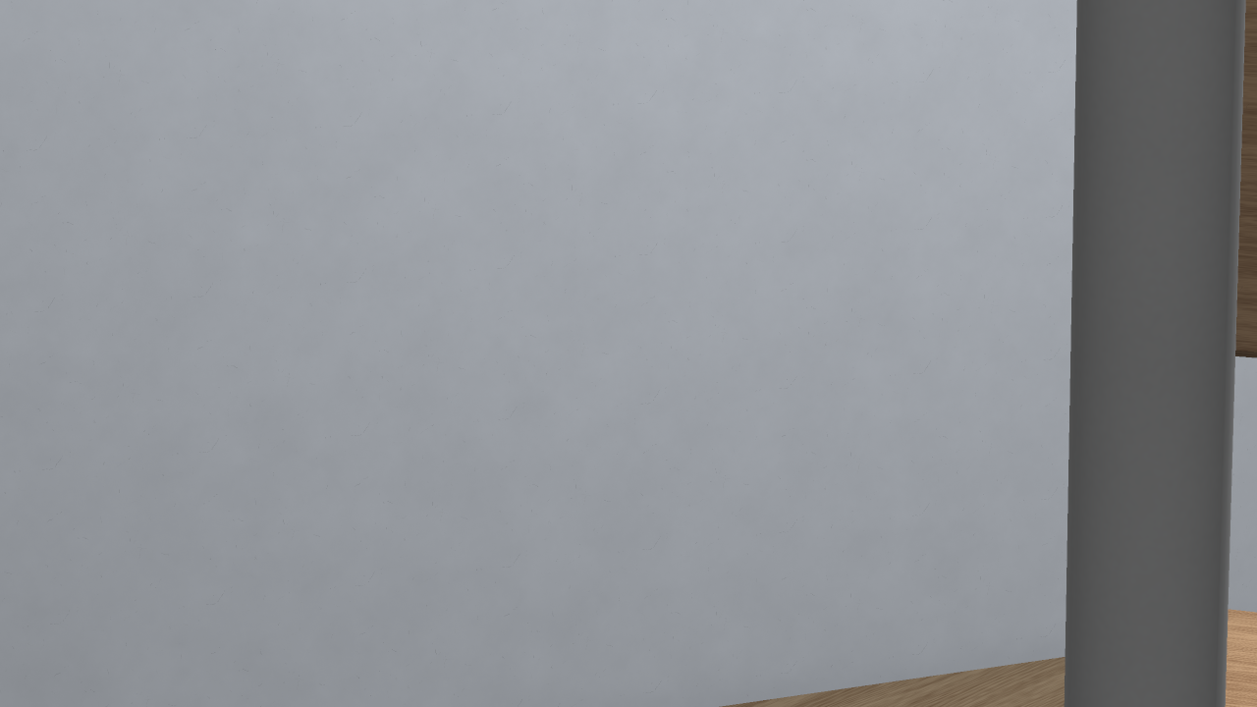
Camera distance of the point at x=740, y=692 in meters? No need to be exact.

The point at x=740, y=692 sits about 3.5 m away.

Q: distance between the point at x=401, y=296 and the point at x=563, y=381 in meters? No need to be exact.

Somewhere around 0.2 m.

From this vantage point, how far off is the point at x=563, y=381 in meters? No need to be exact.

Somewhere near 3.3 m.

What's the range from the camera to the point at x=430, y=606 in meters? No need to be exact.

Maybe 3.3 m.

